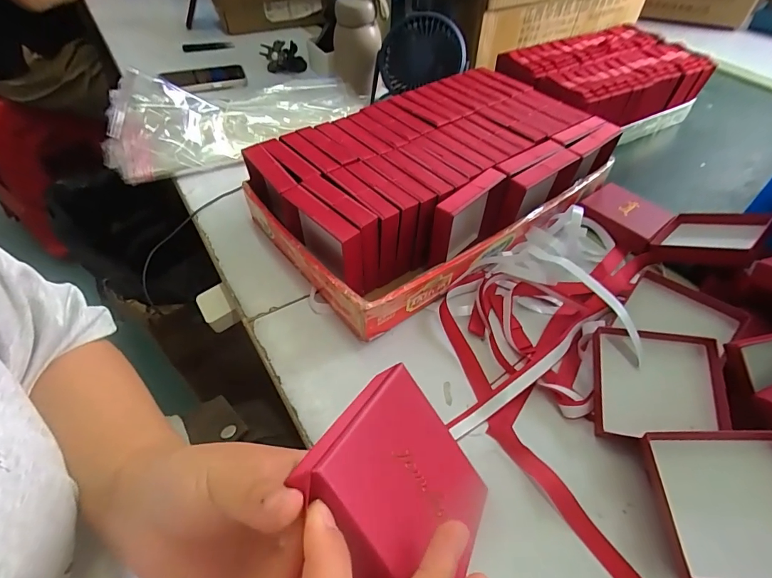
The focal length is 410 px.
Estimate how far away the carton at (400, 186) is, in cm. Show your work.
Opposite edges: (339, 316), (616, 125)
Real span ≈ 40.3 cm
Span in pixels = √((616 - 339)² + (316 - 125)²) = 336 px
Depth = focal length × real span / span in pixels = 410 × 40.3 / 336 = 49.2 cm
